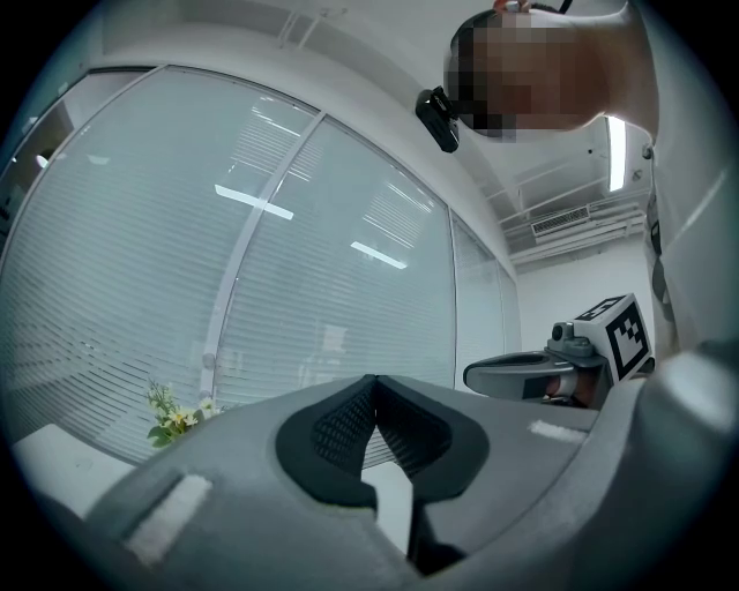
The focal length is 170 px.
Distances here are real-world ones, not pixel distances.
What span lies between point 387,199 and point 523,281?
3164 mm

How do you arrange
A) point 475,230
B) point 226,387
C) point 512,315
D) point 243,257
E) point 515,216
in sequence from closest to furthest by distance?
point 226,387
point 243,257
point 475,230
point 512,315
point 515,216

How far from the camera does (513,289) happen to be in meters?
2.321

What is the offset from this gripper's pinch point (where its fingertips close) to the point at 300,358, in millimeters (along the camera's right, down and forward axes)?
(-215, 140, 370)

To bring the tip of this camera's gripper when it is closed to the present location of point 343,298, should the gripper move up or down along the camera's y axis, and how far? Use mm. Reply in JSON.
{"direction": "up", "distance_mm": 36}

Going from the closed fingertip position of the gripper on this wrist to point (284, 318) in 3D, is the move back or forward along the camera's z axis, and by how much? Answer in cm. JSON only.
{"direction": "forward", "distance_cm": 36.5}

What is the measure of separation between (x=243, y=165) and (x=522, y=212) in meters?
3.532

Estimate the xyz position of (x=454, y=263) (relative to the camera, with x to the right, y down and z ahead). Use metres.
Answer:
(0.587, -0.208, 1.138)

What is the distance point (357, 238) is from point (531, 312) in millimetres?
3194

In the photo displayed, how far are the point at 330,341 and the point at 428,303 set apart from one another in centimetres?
55.9

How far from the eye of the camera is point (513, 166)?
1.637 metres

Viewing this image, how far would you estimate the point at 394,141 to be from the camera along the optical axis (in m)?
1.061

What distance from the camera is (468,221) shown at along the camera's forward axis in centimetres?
152.7

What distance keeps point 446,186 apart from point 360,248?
4.342ft

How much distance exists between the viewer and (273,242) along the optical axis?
0.488m

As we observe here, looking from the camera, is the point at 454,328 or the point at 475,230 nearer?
the point at 454,328

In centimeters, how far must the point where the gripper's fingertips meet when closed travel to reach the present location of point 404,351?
66.2

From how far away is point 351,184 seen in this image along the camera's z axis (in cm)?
72.4

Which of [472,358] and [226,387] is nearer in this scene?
[226,387]

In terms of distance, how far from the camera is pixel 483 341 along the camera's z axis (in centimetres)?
124.0

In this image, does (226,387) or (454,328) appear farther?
(454,328)

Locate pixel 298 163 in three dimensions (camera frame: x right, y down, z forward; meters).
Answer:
(-0.291, -0.530, 0.580)

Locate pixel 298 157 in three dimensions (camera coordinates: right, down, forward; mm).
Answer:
(-298, -565, 584)

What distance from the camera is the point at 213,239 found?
0.380 meters

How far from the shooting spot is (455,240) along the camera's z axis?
1242 mm

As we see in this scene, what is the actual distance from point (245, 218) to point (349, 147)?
0.701m

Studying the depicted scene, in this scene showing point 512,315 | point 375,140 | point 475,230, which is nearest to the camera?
point 375,140
